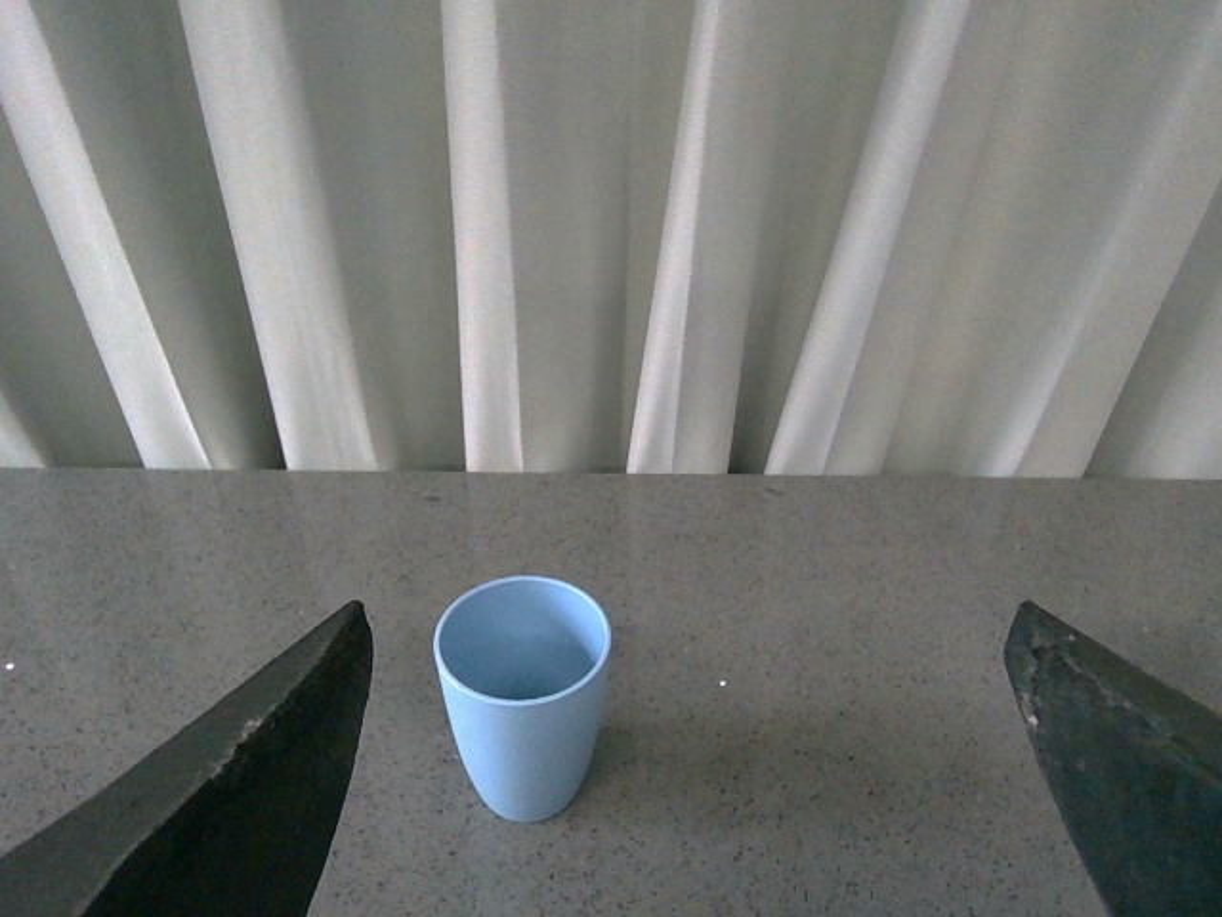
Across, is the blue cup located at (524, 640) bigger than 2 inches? Yes.
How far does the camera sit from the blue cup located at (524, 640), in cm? Roughly 38.3 centimetres.
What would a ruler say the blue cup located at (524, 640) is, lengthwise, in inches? It's 4.5 inches long.
